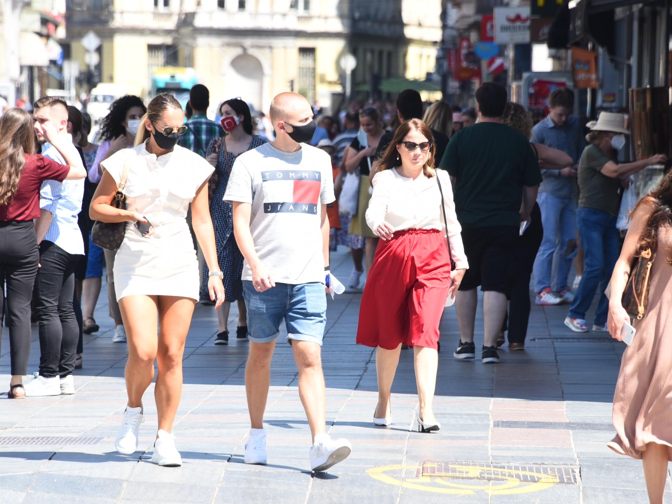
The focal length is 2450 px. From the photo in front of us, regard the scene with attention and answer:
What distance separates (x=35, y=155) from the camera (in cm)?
1483

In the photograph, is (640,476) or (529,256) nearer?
(640,476)

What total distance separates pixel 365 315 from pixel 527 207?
5.23 m

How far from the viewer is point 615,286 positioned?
390 inches

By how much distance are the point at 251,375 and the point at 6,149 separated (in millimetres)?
3424

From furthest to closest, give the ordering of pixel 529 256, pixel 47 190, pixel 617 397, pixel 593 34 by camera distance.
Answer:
pixel 593 34 → pixel 529 256 → pixel 47 190 → pixel 617 397

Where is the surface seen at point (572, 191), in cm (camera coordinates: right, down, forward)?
(228, -58, 2367)

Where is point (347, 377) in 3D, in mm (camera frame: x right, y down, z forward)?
(82, 867, 16918)

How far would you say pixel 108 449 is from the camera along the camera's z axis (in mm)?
12318

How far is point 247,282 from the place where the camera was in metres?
11.6

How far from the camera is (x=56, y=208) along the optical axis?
621 inches

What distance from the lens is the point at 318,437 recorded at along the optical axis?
1126cm

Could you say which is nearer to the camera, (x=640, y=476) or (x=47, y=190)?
(x=640, y=476)

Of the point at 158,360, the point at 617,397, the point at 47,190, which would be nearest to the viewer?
the point at 617,397

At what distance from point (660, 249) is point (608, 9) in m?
14.7

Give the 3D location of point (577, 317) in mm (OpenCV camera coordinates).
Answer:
(2043, 554, 20747)

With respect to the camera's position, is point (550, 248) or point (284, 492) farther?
point (550, 248)

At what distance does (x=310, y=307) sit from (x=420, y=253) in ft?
6.60

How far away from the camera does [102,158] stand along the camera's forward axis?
736 inches

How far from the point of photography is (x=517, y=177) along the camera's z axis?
58.2 ft

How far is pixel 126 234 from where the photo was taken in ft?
38.7

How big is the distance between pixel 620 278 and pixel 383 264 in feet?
12.1

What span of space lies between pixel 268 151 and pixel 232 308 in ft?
49.6
